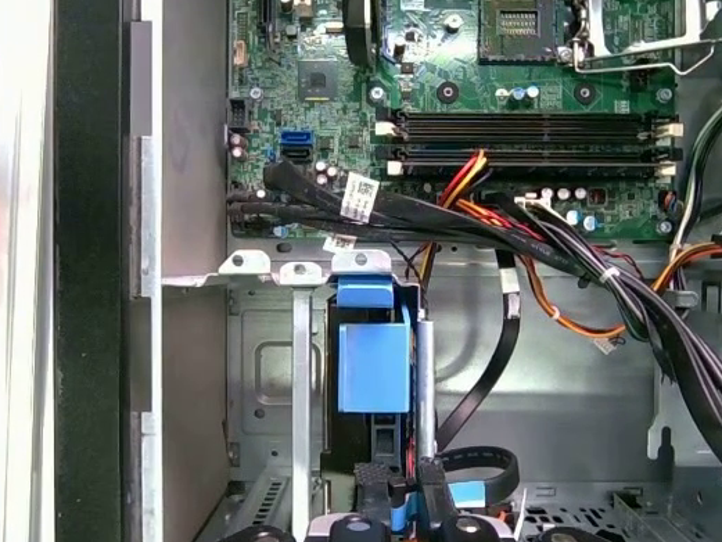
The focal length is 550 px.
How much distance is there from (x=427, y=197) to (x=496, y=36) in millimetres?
96

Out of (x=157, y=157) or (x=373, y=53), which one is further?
(x=373, y=53)

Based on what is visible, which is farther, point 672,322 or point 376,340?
point 672,322

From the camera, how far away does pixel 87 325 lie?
0.146 m

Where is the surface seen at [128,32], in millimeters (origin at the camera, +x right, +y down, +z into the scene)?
(-63, -65, 149)

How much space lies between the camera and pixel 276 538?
4.08 inches

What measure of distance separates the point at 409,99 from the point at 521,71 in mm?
63

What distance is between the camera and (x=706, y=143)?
0.290 m

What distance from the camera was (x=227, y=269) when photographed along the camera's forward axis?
0.526 feet

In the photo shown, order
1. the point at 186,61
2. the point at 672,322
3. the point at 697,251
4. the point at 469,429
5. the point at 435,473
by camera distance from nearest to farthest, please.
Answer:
the point at 435,473 → the point at 672,322 → the point at 186,61 → the point at 697,251 → the point at 469,429

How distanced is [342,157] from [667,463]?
0.255 m

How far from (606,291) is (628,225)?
0.133 feet

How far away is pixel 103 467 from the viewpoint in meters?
0.146

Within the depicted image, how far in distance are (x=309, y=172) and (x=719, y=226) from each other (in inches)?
9.13

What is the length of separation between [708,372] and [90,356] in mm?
221

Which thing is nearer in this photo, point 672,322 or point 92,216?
point 92,216

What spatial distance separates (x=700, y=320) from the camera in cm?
26.8

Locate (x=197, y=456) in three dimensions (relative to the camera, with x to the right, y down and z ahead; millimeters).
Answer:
(-75, 86, 253)

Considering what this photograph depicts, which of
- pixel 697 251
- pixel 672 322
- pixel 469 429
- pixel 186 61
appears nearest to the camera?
pixel 672 322

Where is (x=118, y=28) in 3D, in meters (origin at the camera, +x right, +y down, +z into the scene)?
(-0.065, -0.065, 0.146)

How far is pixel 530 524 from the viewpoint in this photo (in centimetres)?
28.6

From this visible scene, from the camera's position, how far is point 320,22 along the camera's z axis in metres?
0.299

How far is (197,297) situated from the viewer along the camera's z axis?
0.262 m
